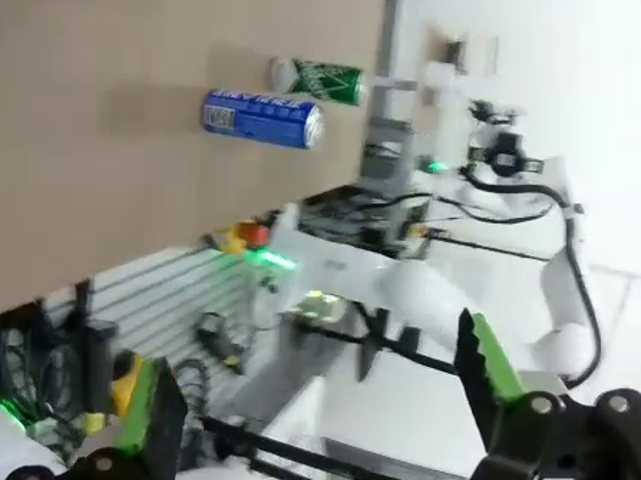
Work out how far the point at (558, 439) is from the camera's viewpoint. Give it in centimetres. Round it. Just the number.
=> 10
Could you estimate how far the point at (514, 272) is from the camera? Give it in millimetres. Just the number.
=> 4092
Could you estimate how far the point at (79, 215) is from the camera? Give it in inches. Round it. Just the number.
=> 17
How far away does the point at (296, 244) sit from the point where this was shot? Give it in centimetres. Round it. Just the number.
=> 109
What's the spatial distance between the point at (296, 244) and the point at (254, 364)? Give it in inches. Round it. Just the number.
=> 14
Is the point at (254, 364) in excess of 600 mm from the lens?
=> yes
